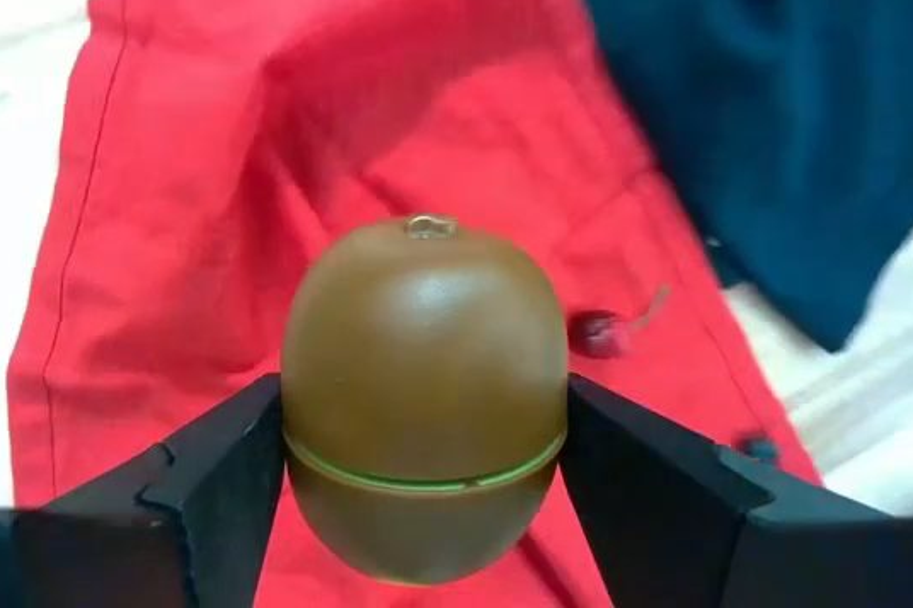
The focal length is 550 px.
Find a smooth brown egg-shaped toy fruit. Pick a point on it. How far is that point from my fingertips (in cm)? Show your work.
Where the fingertips would meet: pixel (431, 402), depth ≈ 11.0 cm
Smooth brown egg-shaped toy fruit: pixel (423, 349), depth ≈ 7.9 cm
Forward = object depth - fingertip depth = 7.9 - 11.0 = -3.1 cm
Right of the fingertips ≈ -0.4 cm
Down from the fingertips ≈ -1.3 cm
Distance = √(forward² + right² + down²) = √((-3.1)² + (-0.4)² + (-1.3)²) = 3.4 cm
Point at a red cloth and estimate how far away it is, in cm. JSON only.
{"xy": [283, 116], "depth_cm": 18.4}
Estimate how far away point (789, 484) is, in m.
0.07
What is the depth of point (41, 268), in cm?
18.7
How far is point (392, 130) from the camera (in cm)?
20.6
